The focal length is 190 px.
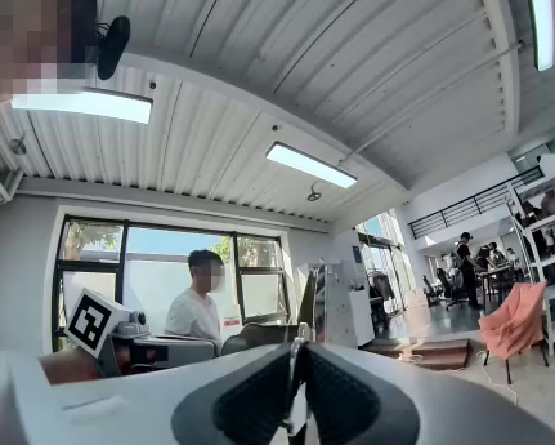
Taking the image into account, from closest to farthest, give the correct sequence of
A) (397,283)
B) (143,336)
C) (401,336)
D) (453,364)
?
(143,336) → (453,364) → (401,336) → (397,283)

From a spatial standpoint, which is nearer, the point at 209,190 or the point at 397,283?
the point at 209,190

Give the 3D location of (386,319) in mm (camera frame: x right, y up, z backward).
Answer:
(2637, -2313, -3886)

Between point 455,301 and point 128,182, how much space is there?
23.322 feet

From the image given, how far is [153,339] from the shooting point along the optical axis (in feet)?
0.68

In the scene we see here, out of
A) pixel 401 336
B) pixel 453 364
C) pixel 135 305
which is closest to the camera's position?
pixel 453 364

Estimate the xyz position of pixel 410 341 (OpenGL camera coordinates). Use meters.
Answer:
(2.168, -1.923, -2.391)

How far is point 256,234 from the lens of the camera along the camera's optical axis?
3.57 meters

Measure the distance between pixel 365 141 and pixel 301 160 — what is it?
906 mm

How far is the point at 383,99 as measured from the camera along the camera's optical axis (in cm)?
160.4

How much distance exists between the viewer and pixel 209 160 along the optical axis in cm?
220.6

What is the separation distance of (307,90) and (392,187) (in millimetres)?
2336

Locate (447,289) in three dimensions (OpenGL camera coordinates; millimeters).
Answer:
(4336, -1618, -3680)

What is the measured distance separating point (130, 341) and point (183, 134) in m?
2.06

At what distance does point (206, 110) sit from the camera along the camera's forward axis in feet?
5.32

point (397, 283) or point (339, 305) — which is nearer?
point (339, 305)

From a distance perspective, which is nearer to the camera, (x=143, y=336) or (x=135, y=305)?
(x=143, y=336)

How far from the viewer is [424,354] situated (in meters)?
1.92

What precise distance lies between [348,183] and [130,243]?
9.878 ft

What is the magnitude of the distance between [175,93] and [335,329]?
138.77 inches

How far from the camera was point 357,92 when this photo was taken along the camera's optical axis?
1.55m

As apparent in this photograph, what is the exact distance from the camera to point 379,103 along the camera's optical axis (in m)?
1.64

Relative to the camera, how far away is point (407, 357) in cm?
200.1
